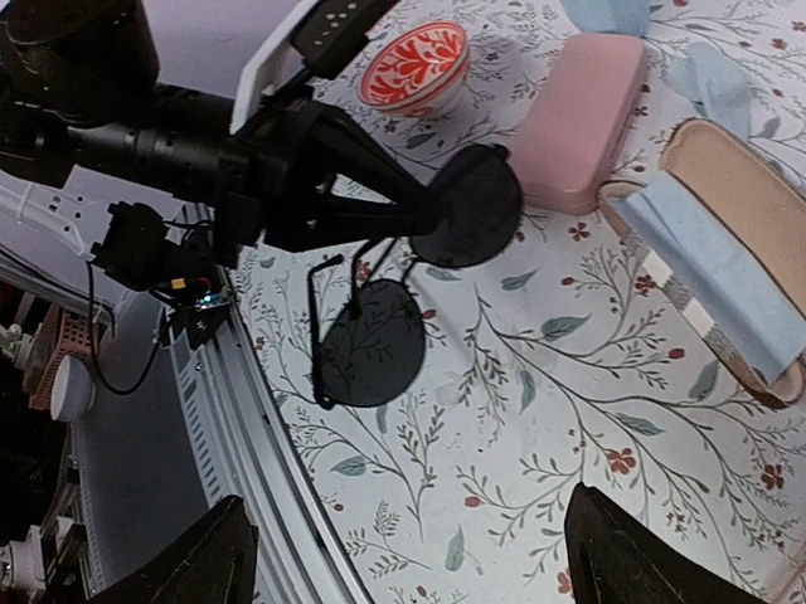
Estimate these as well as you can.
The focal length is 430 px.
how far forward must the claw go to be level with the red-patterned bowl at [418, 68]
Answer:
39cm
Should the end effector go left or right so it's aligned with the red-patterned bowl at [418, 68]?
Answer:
right
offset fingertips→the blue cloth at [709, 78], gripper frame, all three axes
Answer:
right by 20cm, up by 13cm, forward by 19cm
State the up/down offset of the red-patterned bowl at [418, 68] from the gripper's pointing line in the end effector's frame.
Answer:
up by 13cm
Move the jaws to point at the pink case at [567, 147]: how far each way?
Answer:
right by 11cm, up by 7cm
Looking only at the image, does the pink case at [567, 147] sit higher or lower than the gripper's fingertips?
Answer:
higher
